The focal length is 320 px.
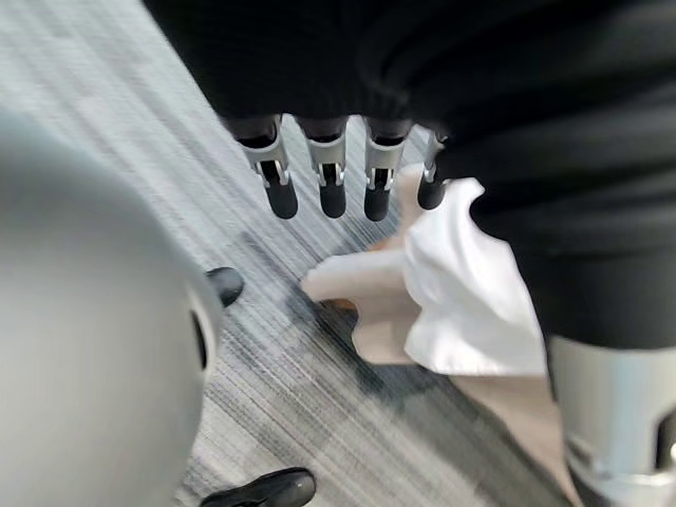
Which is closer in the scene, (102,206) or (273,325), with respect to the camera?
(102,206)

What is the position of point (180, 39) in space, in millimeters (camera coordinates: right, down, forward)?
(-34, -46, 65)

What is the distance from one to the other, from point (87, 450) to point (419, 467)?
0.706 m

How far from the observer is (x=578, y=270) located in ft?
0.213

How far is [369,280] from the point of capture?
45.7 cm

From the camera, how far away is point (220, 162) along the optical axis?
0.590 m

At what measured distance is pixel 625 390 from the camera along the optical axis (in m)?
0.078

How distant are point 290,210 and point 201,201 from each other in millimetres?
476

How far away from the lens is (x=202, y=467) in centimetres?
53.5

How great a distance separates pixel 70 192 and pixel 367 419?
63.2 cm

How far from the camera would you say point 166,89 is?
0.572 metres

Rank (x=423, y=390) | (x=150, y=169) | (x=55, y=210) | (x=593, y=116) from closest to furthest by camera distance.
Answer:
(x=593, y=116) → (x=55, y=210) → (x=150, y=169) → (x=423, y=390)

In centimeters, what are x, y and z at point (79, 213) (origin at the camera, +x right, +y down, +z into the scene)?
(-11.2, -2.1, 13.4)

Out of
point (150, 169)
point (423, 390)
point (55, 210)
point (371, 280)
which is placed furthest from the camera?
point (423, 390)

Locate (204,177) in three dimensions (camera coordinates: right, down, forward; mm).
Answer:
(-257, -154, 576)

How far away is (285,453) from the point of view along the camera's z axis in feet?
1.914

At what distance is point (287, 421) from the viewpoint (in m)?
0.590

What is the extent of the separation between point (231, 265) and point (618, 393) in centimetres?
57.3

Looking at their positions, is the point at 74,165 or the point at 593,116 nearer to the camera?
the point at 593,116

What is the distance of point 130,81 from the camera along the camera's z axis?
21.74 inches

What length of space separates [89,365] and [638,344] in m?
0.167

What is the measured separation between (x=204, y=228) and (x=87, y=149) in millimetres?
212

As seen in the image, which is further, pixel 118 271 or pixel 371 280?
pixel 371 280
